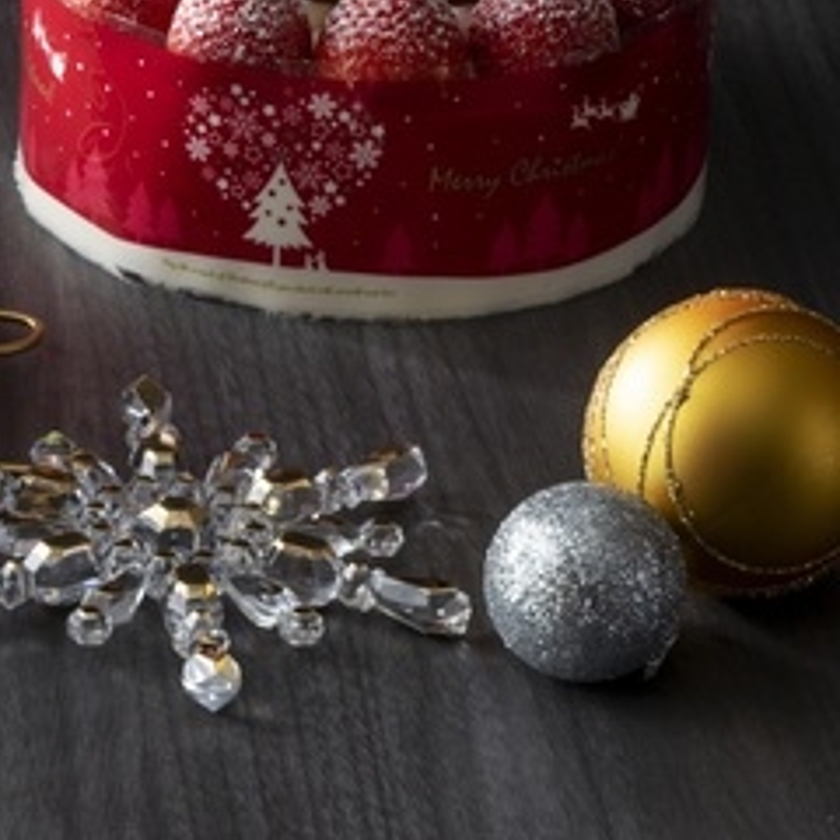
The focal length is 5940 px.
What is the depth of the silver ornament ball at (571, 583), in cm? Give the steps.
Endpoints: (481, 583), (687, 583)
Actual size ≈ 3.9 cm
Size in pixels = 687 − 481 = 206 px
Depth = focal length × actual size ÷ size in pixels = 5940 × 3.9 ÷ 206 = 112.5 cm
